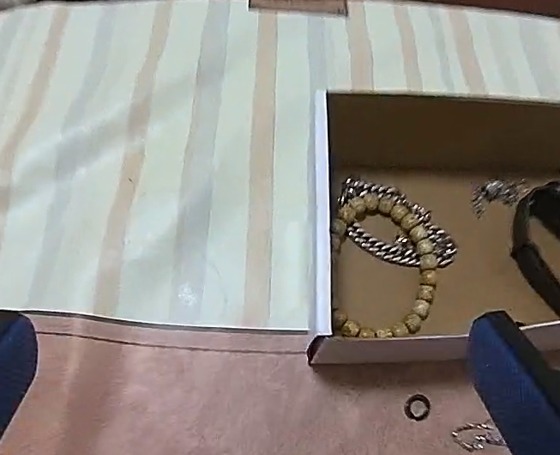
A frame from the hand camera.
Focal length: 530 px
Estimate depth: the spot at (224, 21). In cm, please. Leave out the unit.
Answer: 35
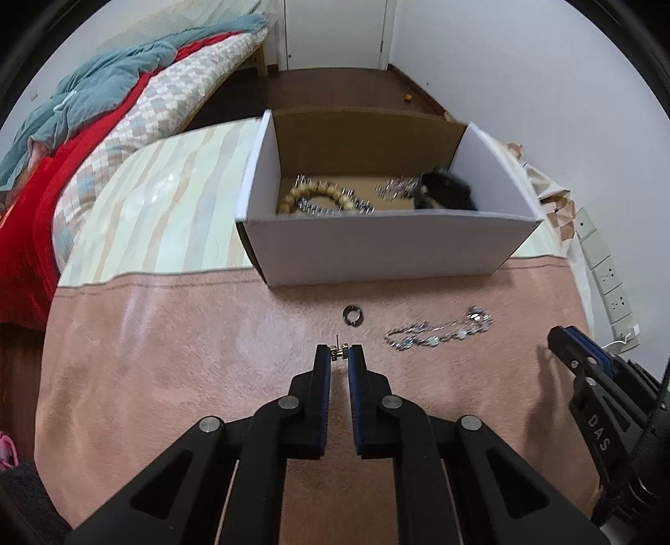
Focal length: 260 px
Estimate depth: the small gold earring at (339, 350). In cm, please. Leave out the unit.
Answer: 14
